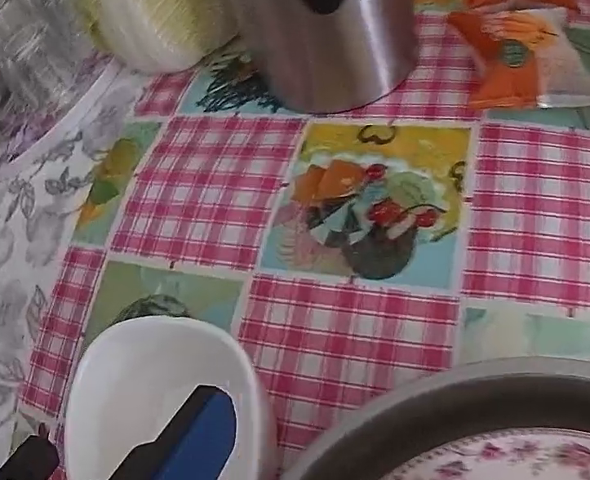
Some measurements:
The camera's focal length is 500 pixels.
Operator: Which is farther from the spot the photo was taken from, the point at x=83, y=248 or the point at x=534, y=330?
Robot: The point at x=83, y=248, by depth.
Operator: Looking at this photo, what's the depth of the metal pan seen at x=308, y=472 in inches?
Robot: Close to 7.4 inches.
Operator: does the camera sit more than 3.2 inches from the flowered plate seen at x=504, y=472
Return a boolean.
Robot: True
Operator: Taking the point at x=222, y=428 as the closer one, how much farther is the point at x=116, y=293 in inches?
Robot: 8.6 inches, approximately.
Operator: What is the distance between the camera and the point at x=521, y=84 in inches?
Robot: Estimated at 11.0 inches.
